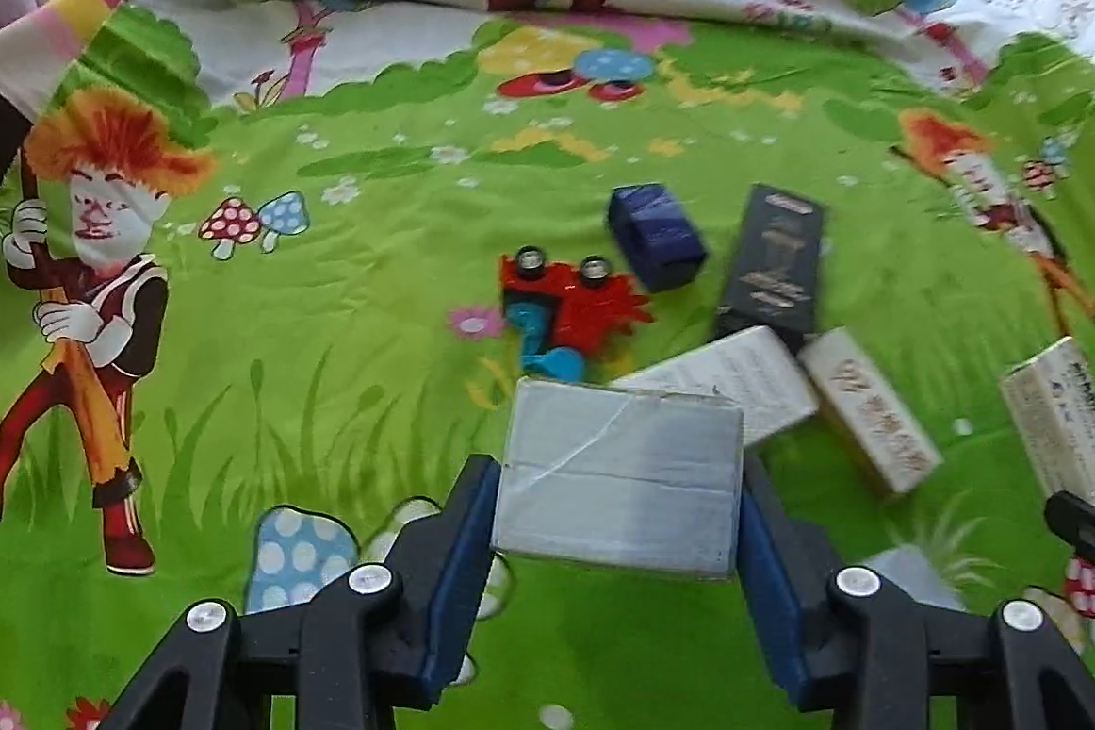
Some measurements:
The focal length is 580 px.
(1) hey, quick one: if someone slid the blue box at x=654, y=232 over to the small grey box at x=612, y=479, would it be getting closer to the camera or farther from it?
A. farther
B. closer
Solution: B
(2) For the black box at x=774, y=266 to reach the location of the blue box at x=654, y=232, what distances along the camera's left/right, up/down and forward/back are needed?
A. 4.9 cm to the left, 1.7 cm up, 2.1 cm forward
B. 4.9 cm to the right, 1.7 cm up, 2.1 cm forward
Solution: A
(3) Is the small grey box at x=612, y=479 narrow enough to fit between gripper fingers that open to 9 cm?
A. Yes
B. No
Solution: A
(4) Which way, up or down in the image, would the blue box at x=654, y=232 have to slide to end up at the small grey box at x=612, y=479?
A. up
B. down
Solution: B
